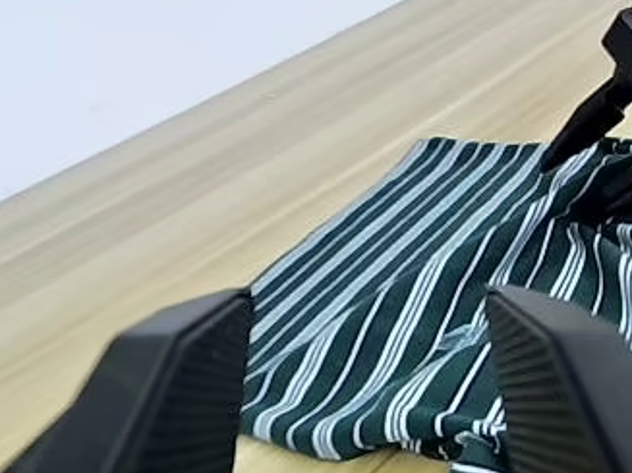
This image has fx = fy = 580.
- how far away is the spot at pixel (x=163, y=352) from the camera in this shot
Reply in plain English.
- It's about 69 mm away.
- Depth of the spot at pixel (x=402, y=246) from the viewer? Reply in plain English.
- Around 347 mm.
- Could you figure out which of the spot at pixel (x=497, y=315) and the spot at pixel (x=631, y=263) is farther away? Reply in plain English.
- The spot at pixel (x=631, y=263).
